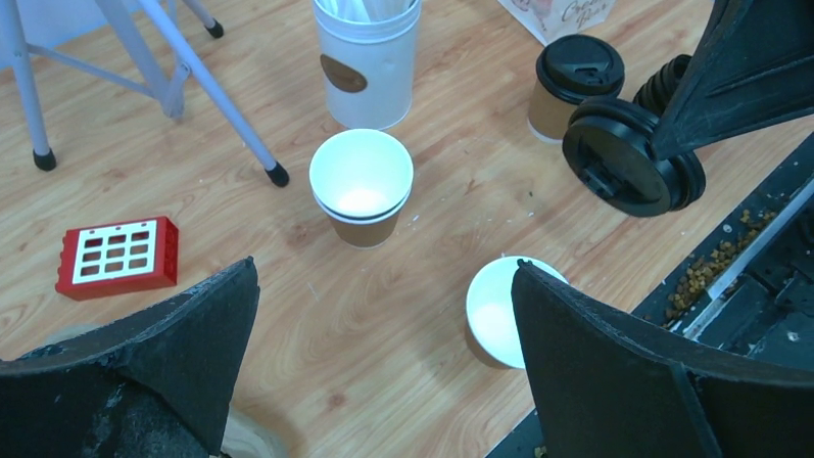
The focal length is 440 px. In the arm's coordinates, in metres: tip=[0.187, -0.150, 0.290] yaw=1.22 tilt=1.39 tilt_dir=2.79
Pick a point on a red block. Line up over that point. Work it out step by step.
Red block: pixel (117, 257)
Going straight down, the gripper lands at: (386, 385)
Gap right in the image ≈ -0.255 m
Gap up in the image ≈ 0.107 m
Image right, in the arm's axes = (cos(yaw), sin(yaw)) = (cos(1.22), sin(1.22)) = (0.344, 0.939)
Image up, in the arm's axes = (-sin(yaw), cos(yaw)) = (-0.939, 0.344)
Move = gap right × image right + gap up × image up = -0.255 × (0.344, 0.939) + 0.107 × (-0.939, 0.344) = (-0.188, -0.203) m
Goal = tip + move = (0.187, -0.150) + (-0.188, -0.203) = (-0.001, -0.353) m
Distance to move = √((-0.188)² + (-0.203)²) = 0.277 m
Lined up to begin with (within 0.02 m)? 0.277 ≥ 0.02, so no
